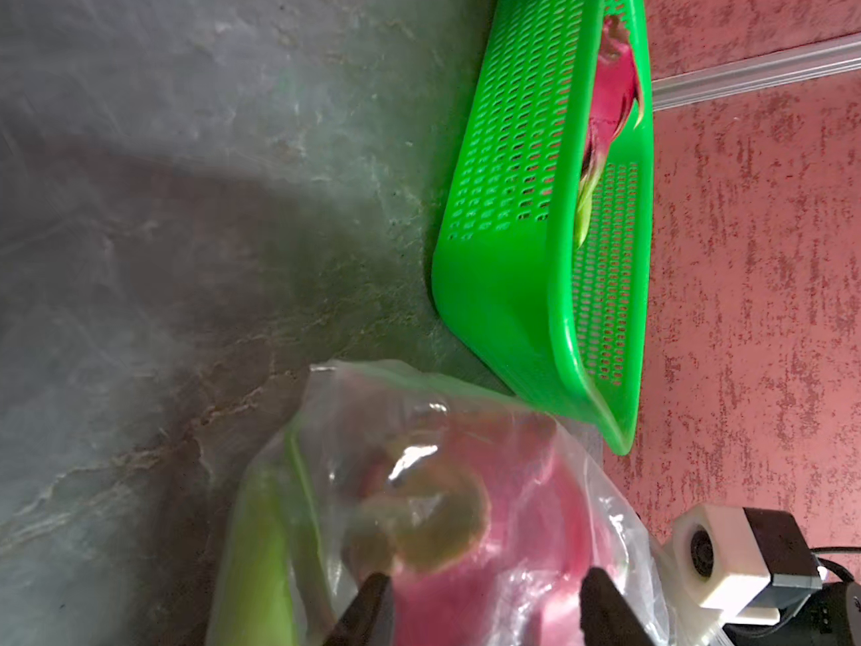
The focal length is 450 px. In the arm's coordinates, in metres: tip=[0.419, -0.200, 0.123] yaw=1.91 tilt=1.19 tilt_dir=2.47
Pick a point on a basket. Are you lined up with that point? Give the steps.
Basket: at (542, 304)
Spot straight below the gripper: (173, 518)
Offset right in the picture ≈ 0.112 m
Offset up in the picture ≈ 0.072 m
Picture right, in the arm's axes = (cos(yaw), sin(yaw)) = (cos(1.91), sin(1.91)) = (-0.333, 0.943)
Picture up, in the arm's axes = (-sin(yaw), cos(yaw)) = (-0.943, -0.333)
Move = offset right · picture right + offset up · picture up = 0.112 · (-0.333, 0.943) + 0.072 · (-0.943, -0.333) = (-0.105, 0.082) m
Target = tip + move = (0.419, -0.200) + (-0.105, 0.082) = (0.314, -0.118) m
Length of the move = √((-0.105)² + 0.082²) = 0.133 m
Lined up (within 0.02 m)? 0.133 ≥ 0.02, so no
